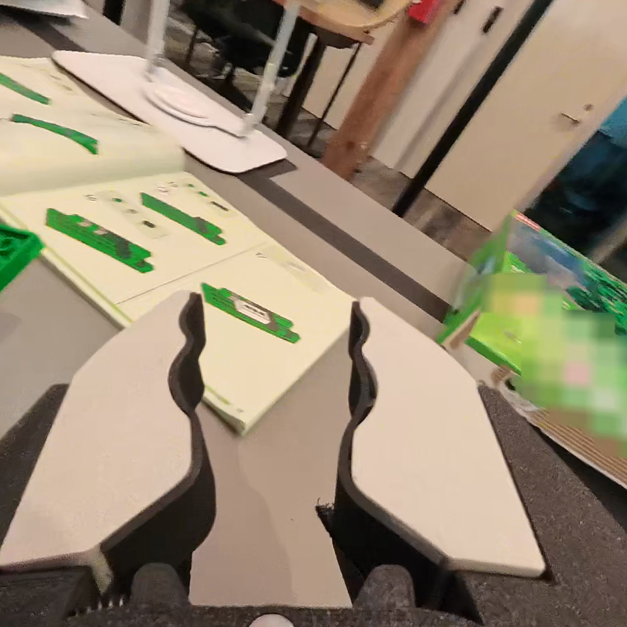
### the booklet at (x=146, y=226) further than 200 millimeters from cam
yes

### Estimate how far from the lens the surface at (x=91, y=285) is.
approximately 232 millimeters

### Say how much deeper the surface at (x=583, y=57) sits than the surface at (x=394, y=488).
approximately 3108 millimeters

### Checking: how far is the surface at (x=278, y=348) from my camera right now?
approximately 272 millimeters

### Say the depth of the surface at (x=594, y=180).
approximately 3495 millimeters

